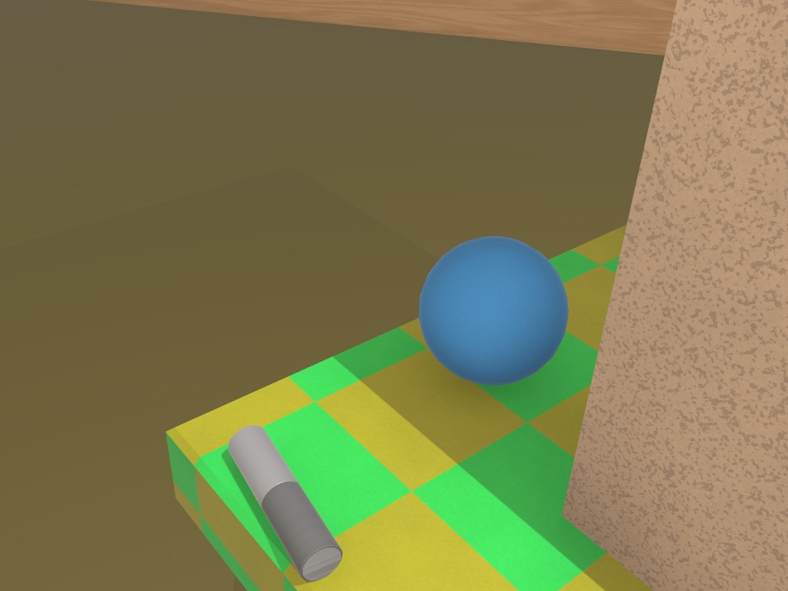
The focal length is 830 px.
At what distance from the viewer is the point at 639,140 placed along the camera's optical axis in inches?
109.44

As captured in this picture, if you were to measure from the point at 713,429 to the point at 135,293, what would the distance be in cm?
186.0

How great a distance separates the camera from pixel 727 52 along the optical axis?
13.2 centimetres

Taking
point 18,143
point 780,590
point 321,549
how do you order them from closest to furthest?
1. point 780,590
2. point 321,549
3. point 18,143

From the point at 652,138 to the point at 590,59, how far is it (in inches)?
140.50

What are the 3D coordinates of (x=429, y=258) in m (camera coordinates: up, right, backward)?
(0.094, 0.090, -2.084)

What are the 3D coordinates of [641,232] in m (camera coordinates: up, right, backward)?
(0.012, 0.047, -0.157)

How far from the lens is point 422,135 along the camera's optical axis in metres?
2.741

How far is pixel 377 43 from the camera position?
11.671ft

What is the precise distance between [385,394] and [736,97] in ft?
0.443

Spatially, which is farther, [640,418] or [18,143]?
[18,143]

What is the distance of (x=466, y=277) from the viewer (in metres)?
0.222

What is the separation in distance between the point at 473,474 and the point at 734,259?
97 mm

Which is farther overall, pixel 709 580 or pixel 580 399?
pixel 580 399

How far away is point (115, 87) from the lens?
299.1 cm

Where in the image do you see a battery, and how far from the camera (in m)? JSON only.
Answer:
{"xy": [285, 504], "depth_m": 0.190}

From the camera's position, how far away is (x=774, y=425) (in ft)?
0.484

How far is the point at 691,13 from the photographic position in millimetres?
134
